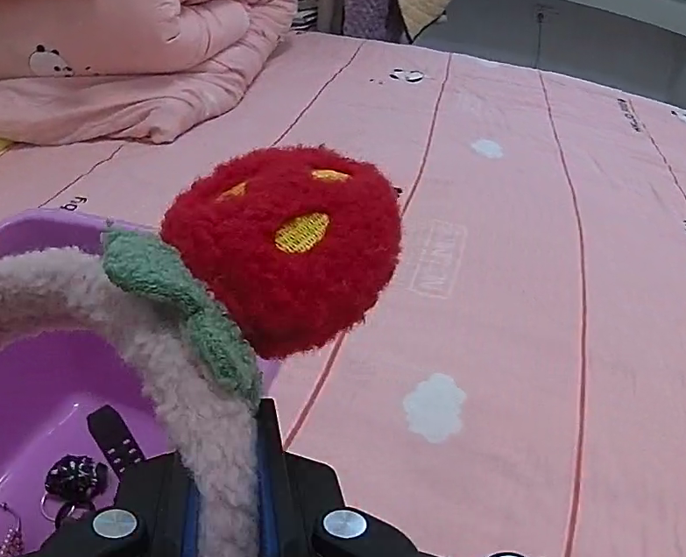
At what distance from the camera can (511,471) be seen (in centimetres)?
42.0

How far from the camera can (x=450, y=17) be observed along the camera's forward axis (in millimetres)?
2548

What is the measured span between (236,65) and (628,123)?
906mm

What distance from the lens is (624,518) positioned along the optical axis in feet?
1.247

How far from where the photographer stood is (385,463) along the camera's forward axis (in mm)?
421

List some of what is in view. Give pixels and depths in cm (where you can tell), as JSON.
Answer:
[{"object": "pink bed", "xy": [617, 259], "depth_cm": 67.3}, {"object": "fluffy pink headband", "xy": [12, 329]}]

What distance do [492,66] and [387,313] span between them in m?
1.043

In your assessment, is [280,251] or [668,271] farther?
[668,271]

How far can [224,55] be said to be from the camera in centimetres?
103.9

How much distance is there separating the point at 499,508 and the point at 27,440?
15.85 inches

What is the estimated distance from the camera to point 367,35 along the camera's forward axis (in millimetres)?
1557

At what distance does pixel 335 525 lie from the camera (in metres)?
0.077

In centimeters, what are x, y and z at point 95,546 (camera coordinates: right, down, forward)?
(-3.4, 3.9, 6.5)

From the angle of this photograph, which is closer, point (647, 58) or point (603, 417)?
point (603, 417)

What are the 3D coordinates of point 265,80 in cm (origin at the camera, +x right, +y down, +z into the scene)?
(-16.3, -45.9, 117.7)

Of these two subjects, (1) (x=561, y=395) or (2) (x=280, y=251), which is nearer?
(2) (x=280, y=251)

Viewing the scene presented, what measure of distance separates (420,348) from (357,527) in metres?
0.461

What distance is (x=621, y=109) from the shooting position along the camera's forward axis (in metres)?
1.179
